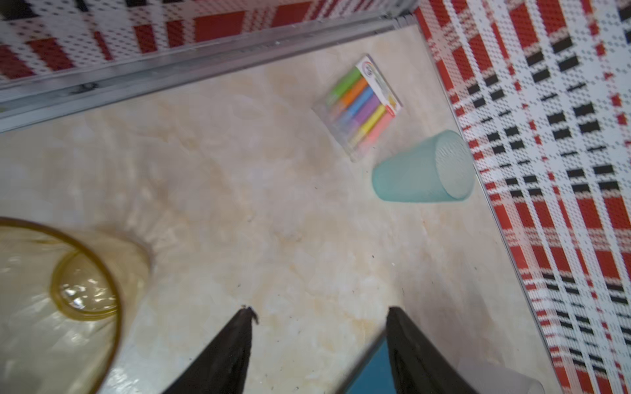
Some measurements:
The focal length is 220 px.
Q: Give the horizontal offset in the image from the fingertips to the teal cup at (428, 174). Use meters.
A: Roughly 0.123 m to the right for the teal cup at (428, 174).
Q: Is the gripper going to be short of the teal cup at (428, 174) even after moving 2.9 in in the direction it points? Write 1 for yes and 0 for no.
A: 1
